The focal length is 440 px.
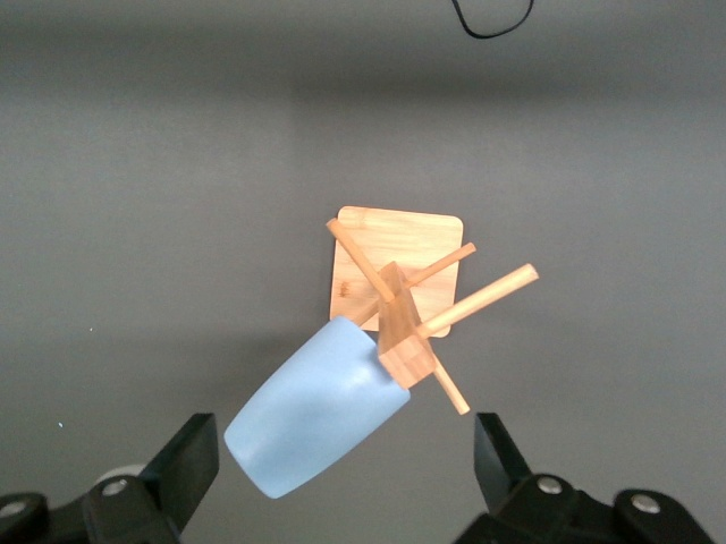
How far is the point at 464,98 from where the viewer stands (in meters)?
0.564

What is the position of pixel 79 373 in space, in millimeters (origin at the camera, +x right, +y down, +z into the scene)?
(-407, 142, 619)

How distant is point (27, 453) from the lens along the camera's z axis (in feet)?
2.086

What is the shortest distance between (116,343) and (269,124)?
1.224 ft

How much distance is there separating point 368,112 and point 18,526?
1.803 ft

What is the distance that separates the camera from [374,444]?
626mm

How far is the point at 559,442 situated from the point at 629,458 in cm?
10.3

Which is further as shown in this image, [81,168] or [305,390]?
[81,168]

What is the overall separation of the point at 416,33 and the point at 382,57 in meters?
0.052

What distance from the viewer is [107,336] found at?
61.2 centimetres

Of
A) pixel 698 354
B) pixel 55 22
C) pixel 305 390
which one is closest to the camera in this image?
pixel 305 390

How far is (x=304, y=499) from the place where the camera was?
63.8cm

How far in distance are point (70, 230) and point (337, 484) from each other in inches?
20.30

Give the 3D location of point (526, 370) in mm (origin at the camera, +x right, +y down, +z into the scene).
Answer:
(224, 134, 609)

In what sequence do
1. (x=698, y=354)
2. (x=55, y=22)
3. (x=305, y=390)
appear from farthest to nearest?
(x=698, y=354)
(x=55, y=22)
(x=305, y=390)

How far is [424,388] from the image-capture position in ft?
2.017

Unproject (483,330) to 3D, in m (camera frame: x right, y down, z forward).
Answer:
(0.162, 0.078, 0.604)

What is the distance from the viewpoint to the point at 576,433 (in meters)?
0.619

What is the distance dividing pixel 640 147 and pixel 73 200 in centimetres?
75.8

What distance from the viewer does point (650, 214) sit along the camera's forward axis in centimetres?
57.8

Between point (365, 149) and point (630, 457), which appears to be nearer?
point (365, 149)

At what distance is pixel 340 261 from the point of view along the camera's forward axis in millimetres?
585

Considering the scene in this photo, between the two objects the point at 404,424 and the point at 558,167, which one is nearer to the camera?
the point at 558,167
